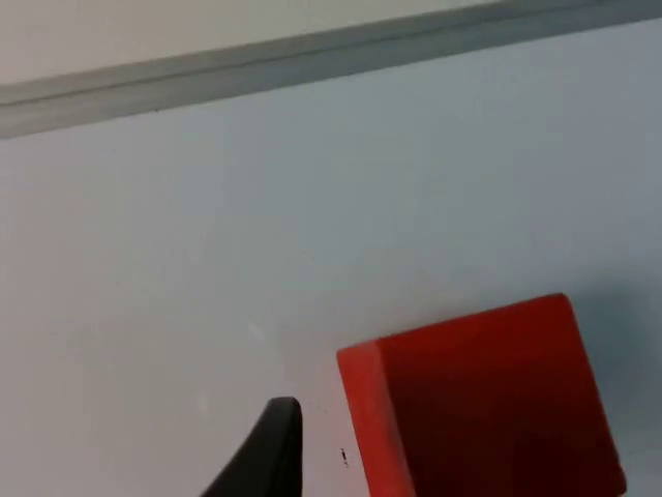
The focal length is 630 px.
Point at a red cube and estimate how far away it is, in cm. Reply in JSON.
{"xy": [486, 405], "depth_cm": 15.5}
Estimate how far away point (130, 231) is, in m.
0.202
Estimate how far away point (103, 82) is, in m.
0.210
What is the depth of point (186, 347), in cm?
19.7
